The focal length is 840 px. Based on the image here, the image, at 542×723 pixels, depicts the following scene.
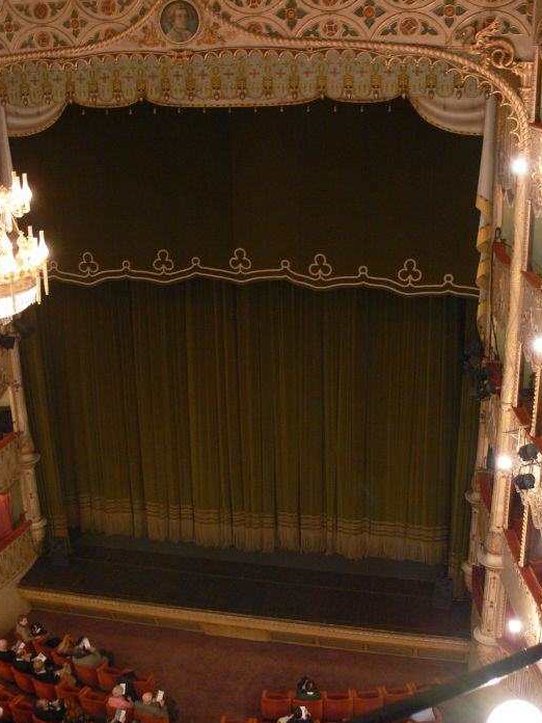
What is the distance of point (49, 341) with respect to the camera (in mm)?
12221

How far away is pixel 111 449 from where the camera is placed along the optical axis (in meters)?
12.5

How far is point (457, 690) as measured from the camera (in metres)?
1.84

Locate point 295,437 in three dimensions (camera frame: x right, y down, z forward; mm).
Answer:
(344, 1074, 11882)

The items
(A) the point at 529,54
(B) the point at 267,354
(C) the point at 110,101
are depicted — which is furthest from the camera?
(B) the point at 267,354

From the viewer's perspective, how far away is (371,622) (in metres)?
10.8

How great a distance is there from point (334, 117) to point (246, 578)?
20.8 feet

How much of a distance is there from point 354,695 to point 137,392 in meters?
5.10

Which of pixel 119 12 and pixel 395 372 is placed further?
pixel 395 372

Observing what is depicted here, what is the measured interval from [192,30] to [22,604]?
8.02 metres

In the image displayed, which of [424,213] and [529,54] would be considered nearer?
[529,54]

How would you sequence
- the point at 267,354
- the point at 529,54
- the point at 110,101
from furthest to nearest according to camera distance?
1. the point at 267,354
2. the point at 110,101
3. the point at 529,54

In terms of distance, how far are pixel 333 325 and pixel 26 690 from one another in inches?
236

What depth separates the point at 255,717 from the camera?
32.9 feet

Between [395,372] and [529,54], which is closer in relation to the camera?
[529,54]

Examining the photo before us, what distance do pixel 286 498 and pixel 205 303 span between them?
3018 millimetres

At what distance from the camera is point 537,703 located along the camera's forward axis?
7.81 m

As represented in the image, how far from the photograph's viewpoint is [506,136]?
858cm

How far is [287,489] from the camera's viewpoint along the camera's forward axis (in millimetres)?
12091

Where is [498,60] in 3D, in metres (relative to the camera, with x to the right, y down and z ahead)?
(2.14, -2.83, 7.85)

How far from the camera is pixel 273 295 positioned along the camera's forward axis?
11.3m

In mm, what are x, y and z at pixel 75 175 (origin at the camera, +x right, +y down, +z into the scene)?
(-2487, -2369, 10709)

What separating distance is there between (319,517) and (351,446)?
1.24 m
